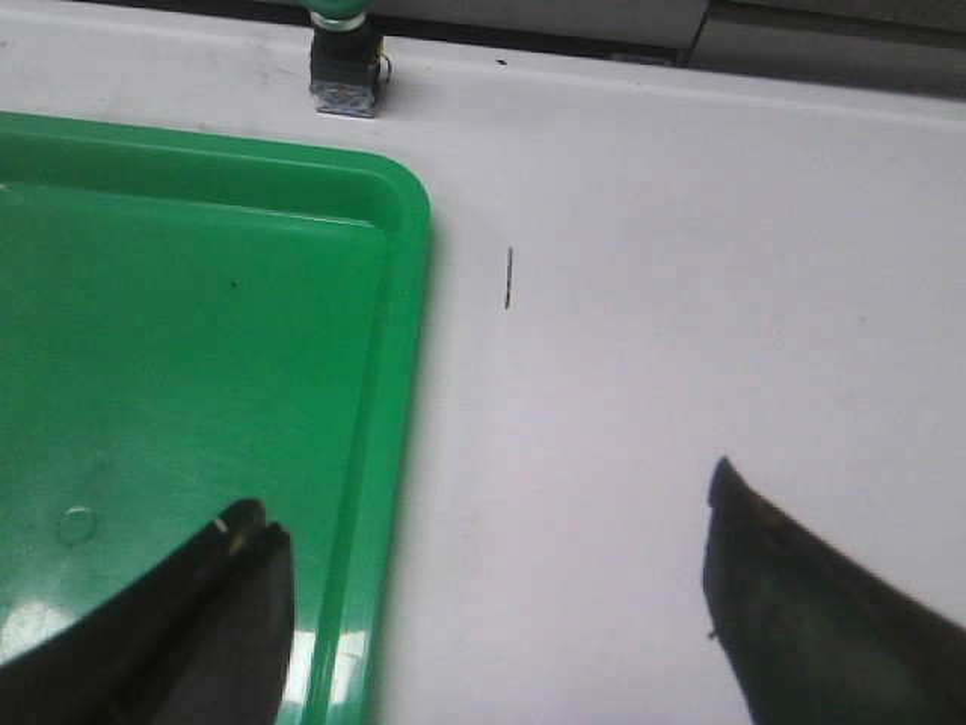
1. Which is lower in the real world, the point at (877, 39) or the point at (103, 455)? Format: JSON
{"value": "point at (103, 455)"}
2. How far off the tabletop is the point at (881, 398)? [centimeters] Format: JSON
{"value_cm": 0.0}
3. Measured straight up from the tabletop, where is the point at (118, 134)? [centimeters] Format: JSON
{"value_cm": 3.1}
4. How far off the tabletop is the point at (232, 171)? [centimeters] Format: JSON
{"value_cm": 2.3}
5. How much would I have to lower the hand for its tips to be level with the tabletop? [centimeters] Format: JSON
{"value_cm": 20.5}
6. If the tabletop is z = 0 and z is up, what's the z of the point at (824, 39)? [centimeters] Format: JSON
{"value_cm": 2.8}
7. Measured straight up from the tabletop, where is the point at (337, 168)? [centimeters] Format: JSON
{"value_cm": 3.1}
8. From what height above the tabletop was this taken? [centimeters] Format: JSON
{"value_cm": 32.2}
